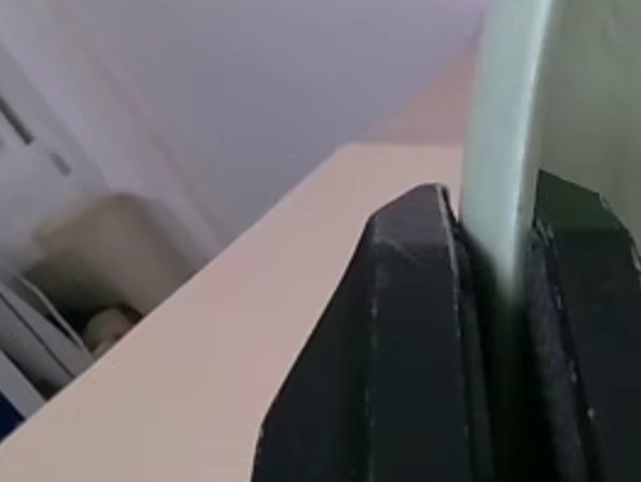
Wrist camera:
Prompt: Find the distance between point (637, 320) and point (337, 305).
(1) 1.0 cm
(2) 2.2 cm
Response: 2

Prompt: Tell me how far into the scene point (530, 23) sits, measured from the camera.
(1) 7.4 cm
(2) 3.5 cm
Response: 1

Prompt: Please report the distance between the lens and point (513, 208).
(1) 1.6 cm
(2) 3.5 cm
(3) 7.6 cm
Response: 3

